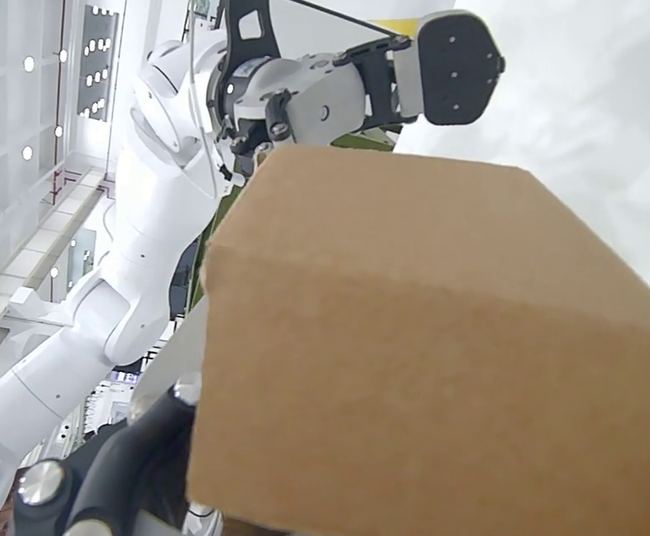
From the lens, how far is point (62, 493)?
60 mm

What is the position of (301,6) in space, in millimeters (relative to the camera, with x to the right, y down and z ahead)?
(-77, -901, 1334)

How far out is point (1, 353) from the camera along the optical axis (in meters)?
4.19

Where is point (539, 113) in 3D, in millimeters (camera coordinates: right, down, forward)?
(168, -122, 332)

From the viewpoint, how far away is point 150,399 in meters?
0.08

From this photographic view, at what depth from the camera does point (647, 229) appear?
256 millimetres

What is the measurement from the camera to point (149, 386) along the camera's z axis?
8.2cm

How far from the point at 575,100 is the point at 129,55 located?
6.34 metres

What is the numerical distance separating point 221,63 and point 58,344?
367 mm

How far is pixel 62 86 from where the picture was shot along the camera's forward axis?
17.128ft

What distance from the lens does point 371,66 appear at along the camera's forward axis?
0.744 feet

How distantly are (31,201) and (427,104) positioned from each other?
6.54 metres

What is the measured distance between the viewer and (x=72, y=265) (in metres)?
5.25

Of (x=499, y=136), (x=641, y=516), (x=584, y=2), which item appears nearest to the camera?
(x=641, y=516)

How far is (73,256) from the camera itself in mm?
5250

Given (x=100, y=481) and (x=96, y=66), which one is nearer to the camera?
(x=100, y=481)

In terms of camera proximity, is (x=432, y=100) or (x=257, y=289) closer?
(x=257, y=289)

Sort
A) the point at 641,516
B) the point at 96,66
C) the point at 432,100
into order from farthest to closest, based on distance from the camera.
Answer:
1. the point at 96,66
2. the point at 432,100
3. the point at 641,516

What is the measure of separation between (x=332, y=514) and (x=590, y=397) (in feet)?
0.11

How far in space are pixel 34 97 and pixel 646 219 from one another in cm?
660.5

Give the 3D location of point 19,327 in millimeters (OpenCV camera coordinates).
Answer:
(-3827, 733, 4367)

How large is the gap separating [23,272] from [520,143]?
600.3cm

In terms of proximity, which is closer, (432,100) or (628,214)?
(432,100)
